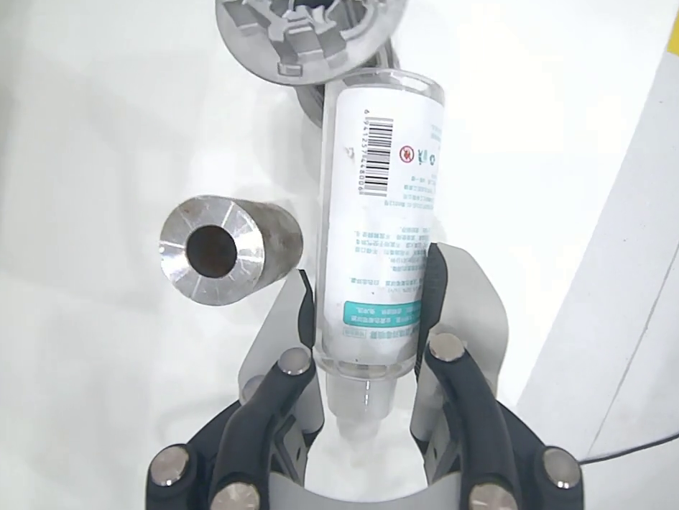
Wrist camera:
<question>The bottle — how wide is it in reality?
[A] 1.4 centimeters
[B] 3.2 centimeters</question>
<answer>B</answer>
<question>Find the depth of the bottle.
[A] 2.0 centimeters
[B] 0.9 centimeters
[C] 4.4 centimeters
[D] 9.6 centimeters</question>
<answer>D</answer>
